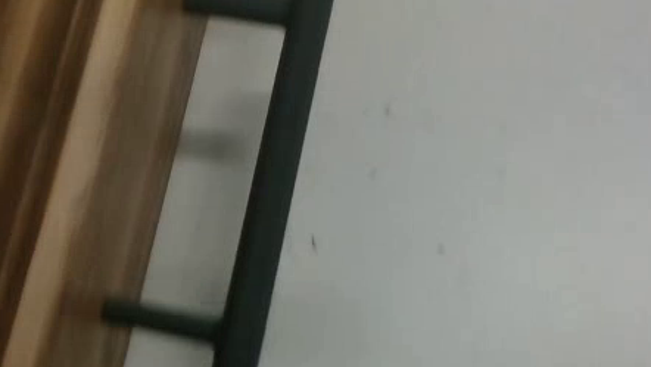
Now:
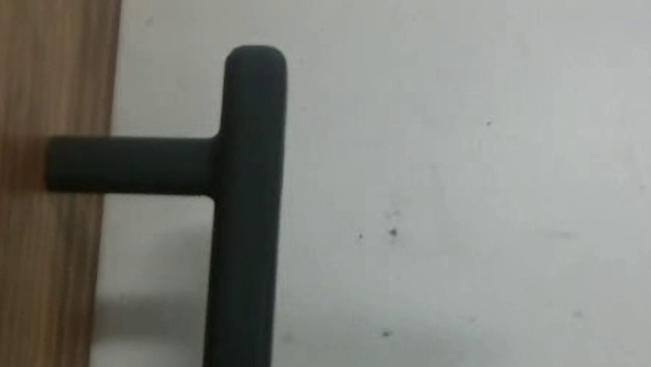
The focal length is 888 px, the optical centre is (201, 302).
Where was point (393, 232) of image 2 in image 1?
[387, 111]
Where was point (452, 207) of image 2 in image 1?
[429, 103]
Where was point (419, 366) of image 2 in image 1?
[392, 198]
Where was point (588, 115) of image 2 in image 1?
[525, 58]
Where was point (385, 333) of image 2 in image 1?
[372, 176]
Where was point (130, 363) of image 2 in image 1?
[195, 174]
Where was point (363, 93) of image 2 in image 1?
[378, 26]
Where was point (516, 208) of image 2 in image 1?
[470, 108]
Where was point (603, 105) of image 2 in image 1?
[536, 53]
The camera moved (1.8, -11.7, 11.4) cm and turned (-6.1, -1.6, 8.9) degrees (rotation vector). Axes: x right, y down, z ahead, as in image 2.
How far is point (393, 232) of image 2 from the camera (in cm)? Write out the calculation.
Same point in image 1: (387, 111)
Lens distortion: small
Without the rotation = (387, 111) rotated by (6.1, 1.6, -8.9) degrees = (379, -22)
Disparity in y = -22 - 232 = -254 px
Pixels from centre = -22 - 302 = -324 px
Depth = (focal length * move down - pixels from centre * move ahead) / disparity = (888 * (-11.7) - (-324) * 11.4) / (-254) = (-10389.6 - (-3693.6)) / (-254) = -6696 / (-254) = 26.4 cm
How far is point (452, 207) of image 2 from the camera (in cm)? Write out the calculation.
Same point in image 1: (429, 103)
Lens distortion: small
Without the rotation = (429, 103) rotated by (6.1, 1.6, -8.9) degrees = (421, -37)
Disparity in y = -37 - 207 = -244 px
Pixels from centre = -37 - 302 = -339 px
Depth = (focal length * move down - pixels from centre * move ahead) / disparity = (888 * (-11.7) - (-339) * 11.4) / (-244) = (-10389.6 - (-3864.6)) / (-244) = -6525 / (-244) = 26.7 cm
